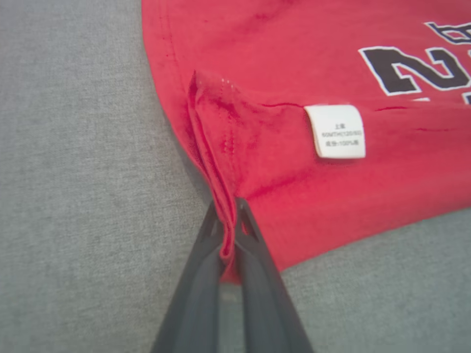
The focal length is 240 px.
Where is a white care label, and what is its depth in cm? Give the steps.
Location: (335, 119)
Opposite edges: (313, 132), (363, 130)
Size in the image = √((363 - 313)² + (132 - 130)²) = 50 px
Real size ≈ 2.5 cm
Distance = focal length · real size / size in the image = 240 · 2.5 / 50 = 12.0 cm
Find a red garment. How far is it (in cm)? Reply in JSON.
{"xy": [272, 57], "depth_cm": 15.5}
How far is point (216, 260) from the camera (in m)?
0.073
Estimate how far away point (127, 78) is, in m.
0.140
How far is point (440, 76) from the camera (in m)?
0.159
